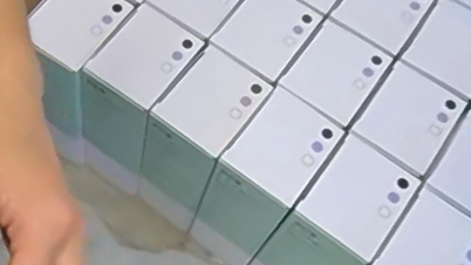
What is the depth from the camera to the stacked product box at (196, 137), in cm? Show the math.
Edge pixels: (237, 61), (150, 204)
True size across the line of sight ≈ 14.7 cm
Apparent size = √((237 − 150)² + (204 − 61)²) = 167 px
Focal length ≈ 680 px
Depth = focal length × true size / apparent size = 680 × 14.7 / 167 = 59.9 cm
